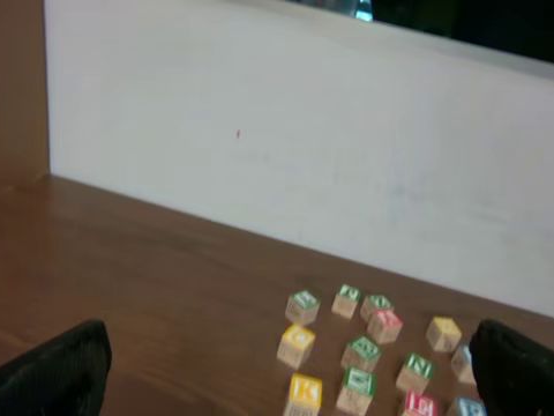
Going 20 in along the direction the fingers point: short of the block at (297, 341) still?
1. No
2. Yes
1
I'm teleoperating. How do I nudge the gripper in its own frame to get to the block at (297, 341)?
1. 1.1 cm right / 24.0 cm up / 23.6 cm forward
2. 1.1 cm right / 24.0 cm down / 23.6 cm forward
2
